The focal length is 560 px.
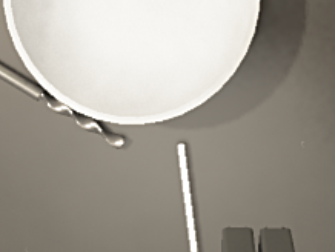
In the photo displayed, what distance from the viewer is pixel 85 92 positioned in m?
0.26

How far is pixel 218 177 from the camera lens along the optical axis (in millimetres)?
278

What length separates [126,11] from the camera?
26.6 cm

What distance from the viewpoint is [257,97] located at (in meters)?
0.27

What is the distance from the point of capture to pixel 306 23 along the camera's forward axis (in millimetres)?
259
